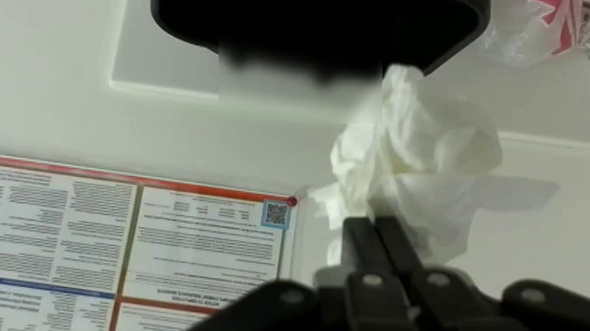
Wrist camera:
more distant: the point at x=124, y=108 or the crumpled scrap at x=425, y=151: point at x=124, y=108
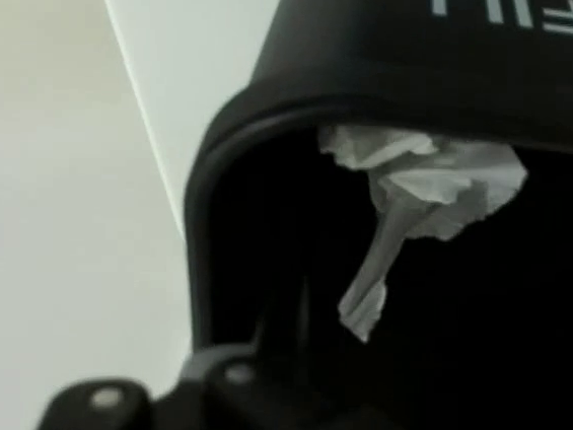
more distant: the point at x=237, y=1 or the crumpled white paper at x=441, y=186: point at x=237, y=1
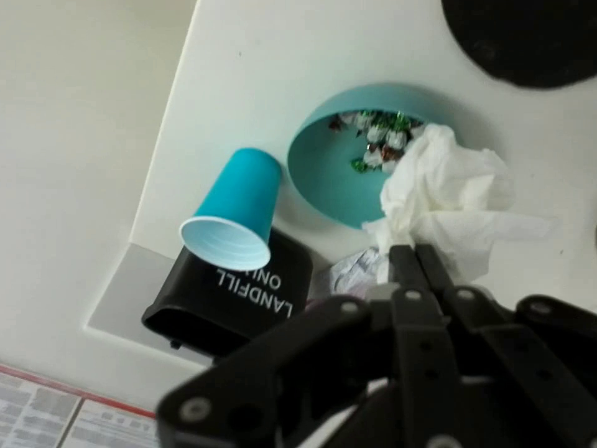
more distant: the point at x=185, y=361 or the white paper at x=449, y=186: point at x=185, y=361
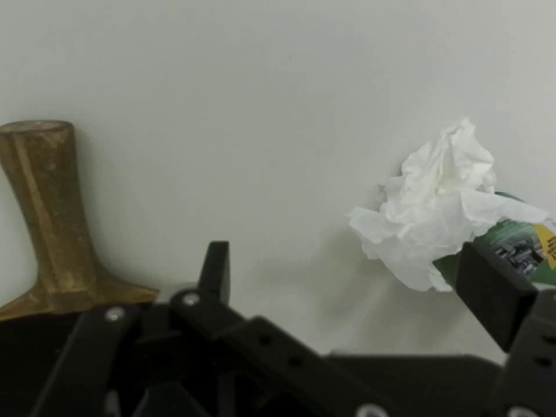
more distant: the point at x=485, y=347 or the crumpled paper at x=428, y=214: point at x=485, y=347
